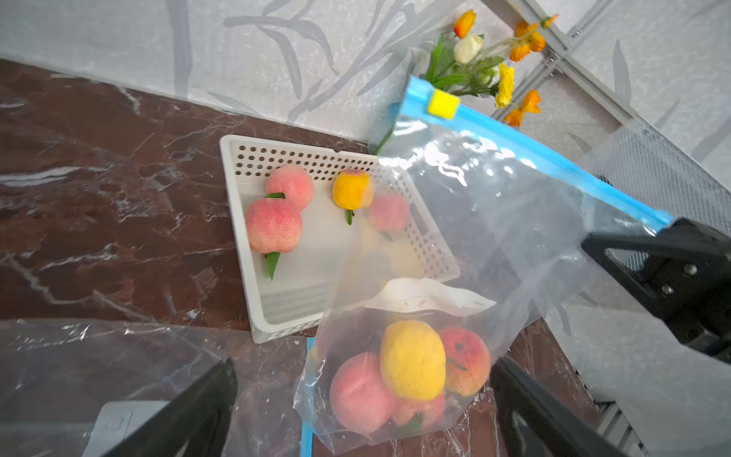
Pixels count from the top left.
Query: How far the fingers are from the white perforated basket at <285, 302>? Tell me briefly.
Result: Around 27.7 cm, I'd say.
Query: How far the fingers are from the blue zipper strip at <602, 191>? Tell me briefly.
Result: Around 23.0 cm, I'd say.
